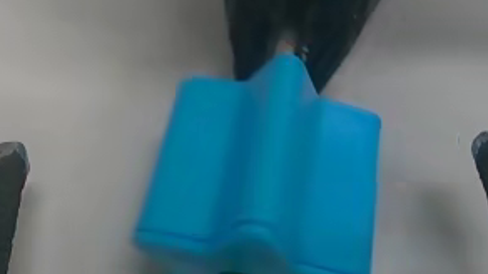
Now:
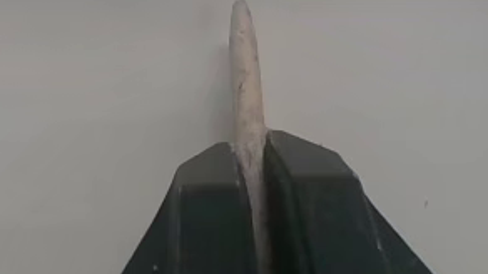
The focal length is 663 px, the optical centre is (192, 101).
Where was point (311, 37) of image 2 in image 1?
hidden
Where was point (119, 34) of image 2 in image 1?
out of view
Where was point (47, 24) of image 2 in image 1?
out of view
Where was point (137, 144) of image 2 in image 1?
out of view
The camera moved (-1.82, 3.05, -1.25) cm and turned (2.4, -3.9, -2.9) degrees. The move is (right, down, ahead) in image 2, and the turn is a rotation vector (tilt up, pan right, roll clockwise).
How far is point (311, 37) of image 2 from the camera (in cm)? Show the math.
In image 1: hidden, so can't triangulate
Depth ≈ 12.8 cm
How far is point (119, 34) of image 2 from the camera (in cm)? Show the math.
In image 1: out of view, so can't triangulate
Depth ≈ 12.9 cm
